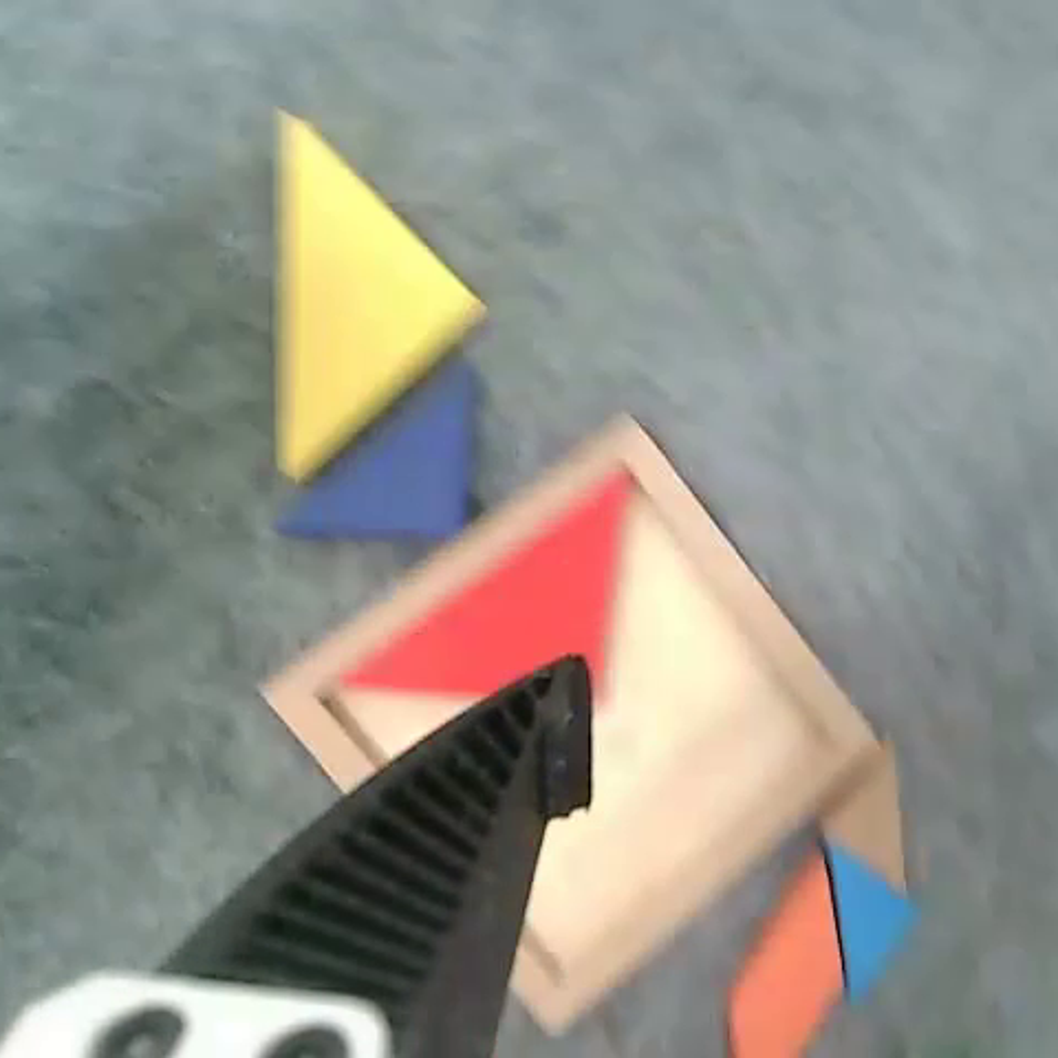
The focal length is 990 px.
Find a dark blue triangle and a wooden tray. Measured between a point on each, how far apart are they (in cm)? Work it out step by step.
Dark blue triangle: pixel (386, 474), depth ≈ 26.8 cm
Wooden tray: pixel (693, 763), depth ≈ 28.7 cm
Gap across the image ≈ 11.7 cm
Depth gap = 28.7 − 26.8 = 1.9 cm
Straight-line distance = √(gap across the image² + depth gap²) = √(11.7² + 1.9²) = 11.9 cm
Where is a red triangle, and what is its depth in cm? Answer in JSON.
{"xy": [494, 605], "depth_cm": 27.0}
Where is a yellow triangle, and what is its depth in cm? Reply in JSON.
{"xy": [355, 307], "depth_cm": 27.0}
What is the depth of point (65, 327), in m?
0.254
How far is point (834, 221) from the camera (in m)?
0.309
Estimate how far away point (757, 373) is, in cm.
30.0
